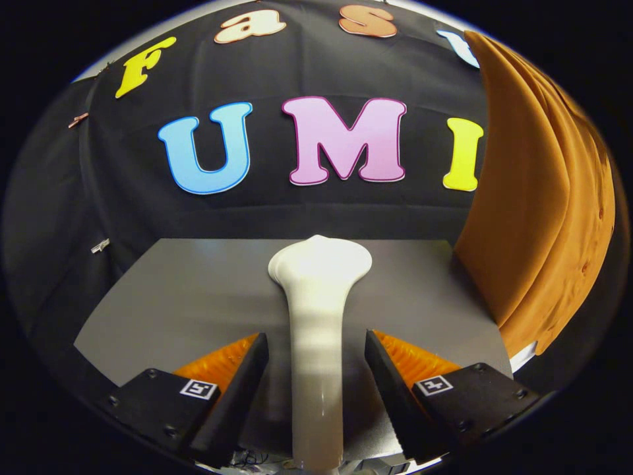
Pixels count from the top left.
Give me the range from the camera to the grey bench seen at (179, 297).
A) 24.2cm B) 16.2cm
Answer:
A)
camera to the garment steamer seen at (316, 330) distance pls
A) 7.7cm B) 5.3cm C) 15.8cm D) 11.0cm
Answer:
C)
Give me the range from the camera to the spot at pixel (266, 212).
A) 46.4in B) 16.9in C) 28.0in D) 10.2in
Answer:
C)
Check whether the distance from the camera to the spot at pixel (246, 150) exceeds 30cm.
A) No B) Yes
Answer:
B)
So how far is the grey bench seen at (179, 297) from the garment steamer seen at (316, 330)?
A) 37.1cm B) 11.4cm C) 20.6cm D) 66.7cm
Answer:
C)
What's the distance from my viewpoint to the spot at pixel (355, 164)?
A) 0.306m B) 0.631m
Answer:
B)
